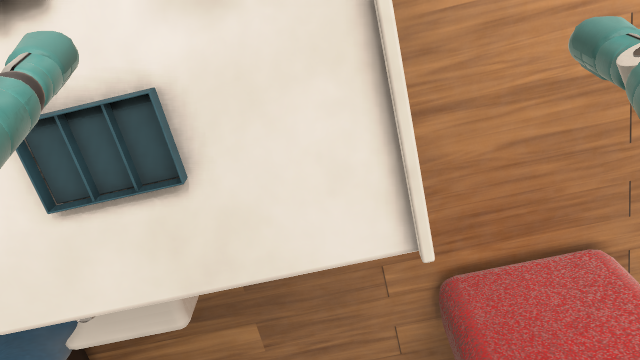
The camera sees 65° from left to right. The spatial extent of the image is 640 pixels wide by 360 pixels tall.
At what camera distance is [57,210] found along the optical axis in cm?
72.1

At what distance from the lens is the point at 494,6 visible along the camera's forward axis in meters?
1.382

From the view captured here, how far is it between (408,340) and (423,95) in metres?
0.904

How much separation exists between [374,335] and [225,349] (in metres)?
0.546

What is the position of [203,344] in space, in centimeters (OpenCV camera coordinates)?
(-42.3, 59.8, 183.3)

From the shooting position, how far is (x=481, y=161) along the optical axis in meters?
1.561

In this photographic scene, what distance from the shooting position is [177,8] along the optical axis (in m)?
0.647

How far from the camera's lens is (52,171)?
72.4 centimetres

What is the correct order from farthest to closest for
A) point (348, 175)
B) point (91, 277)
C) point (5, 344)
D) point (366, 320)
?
point (366, 320) → point (5, 344) → point (91, 277) → point (348, 175)

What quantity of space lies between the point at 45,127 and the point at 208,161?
0.740 feet

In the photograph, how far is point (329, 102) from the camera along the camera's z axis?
698 mm

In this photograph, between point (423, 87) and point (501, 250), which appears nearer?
point (423, 87)

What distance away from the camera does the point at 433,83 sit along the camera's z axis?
1.464 m

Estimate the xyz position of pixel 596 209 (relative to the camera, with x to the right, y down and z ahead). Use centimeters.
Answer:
(89.3, 9.5, 162.9)

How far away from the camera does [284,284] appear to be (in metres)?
1.733

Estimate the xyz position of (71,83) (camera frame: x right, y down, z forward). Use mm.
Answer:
(-337, -131, 684)

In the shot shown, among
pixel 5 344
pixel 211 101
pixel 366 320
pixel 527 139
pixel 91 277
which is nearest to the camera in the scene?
pixel 211 101

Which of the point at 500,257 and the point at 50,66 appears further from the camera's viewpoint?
the point at 500,257

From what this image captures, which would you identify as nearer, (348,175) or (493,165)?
(348,175)

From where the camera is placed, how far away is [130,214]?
2.504 feet

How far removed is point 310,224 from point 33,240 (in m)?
0.429

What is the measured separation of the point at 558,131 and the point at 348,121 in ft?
3.493

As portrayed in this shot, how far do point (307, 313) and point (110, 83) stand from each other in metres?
1.275
